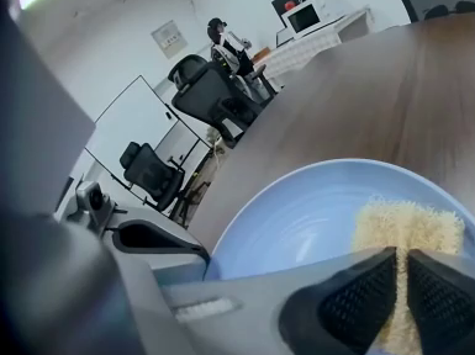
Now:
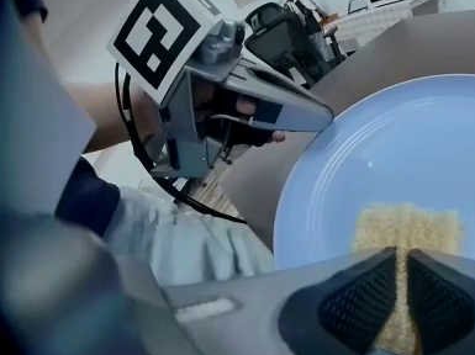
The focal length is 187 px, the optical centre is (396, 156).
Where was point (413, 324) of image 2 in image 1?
on the gripper
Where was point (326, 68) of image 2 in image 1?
[258, 111]
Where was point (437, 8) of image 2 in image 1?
[366, 26]
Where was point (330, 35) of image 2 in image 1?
[258, 75]
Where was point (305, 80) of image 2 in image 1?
[240, 129]
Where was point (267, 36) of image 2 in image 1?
[192, 91]
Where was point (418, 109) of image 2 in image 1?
[301, 221]
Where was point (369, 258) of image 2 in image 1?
on the gripper
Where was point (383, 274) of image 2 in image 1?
on the gripper
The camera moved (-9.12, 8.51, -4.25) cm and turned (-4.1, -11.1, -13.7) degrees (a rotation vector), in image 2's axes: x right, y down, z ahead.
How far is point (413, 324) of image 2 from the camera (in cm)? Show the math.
In image 1: it moves with the camera, so can't triangulate
Estimated depth: about 9.4 cm
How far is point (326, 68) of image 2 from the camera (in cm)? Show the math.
In image 1: (258, 111)
Lens distortion: too large to triangulate
Estimated depth: about 142.6 cm
